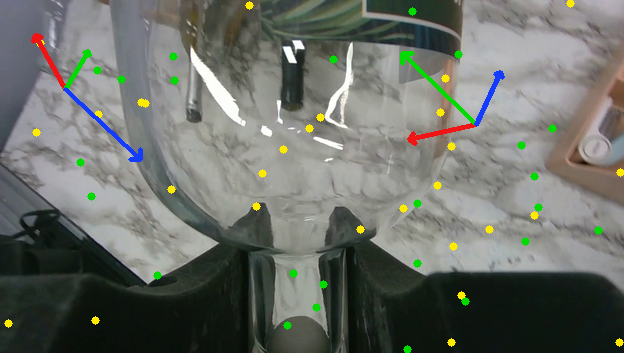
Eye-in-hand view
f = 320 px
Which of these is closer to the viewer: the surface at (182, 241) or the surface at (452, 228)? surface at (452, 228)
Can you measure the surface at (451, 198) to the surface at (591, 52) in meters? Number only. 0.196
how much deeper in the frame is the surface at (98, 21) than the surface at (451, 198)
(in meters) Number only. 0.160
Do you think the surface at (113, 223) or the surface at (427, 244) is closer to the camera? surface at (427, 244)
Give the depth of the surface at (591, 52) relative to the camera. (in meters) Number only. 0.312
